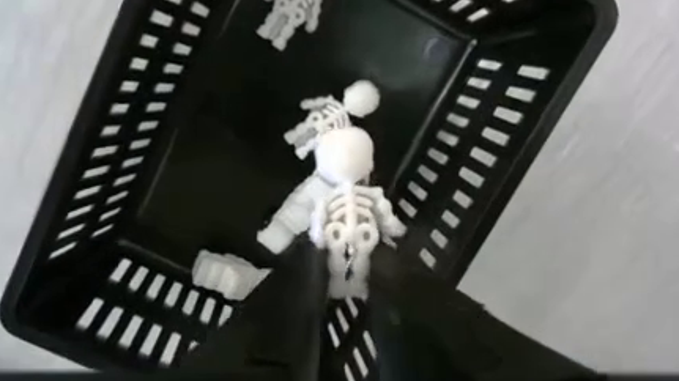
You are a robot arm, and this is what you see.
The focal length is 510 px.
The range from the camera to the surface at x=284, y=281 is 85 millimeters.
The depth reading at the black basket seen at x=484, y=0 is 154 millimeters.
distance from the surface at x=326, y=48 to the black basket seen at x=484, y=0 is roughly 52 millimeters
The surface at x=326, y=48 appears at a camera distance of 175 millimeters.
